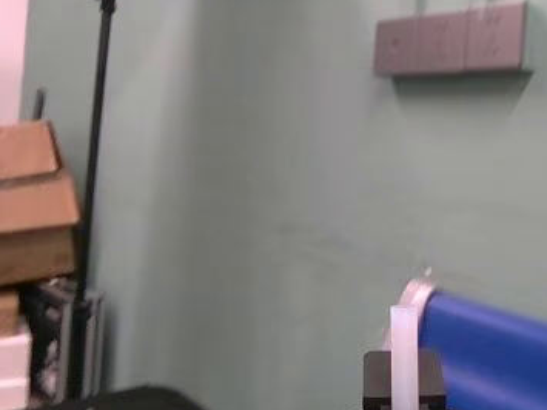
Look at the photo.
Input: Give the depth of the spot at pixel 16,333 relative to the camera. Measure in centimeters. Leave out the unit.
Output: 174
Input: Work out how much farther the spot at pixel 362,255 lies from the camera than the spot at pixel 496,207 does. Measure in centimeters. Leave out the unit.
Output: 21
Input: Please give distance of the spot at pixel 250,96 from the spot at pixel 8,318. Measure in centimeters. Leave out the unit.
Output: 94
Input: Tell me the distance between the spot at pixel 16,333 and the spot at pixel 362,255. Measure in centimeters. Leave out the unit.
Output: 113
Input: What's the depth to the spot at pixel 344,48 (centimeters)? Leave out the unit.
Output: 103
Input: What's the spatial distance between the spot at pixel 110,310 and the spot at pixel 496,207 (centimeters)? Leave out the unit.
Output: 129
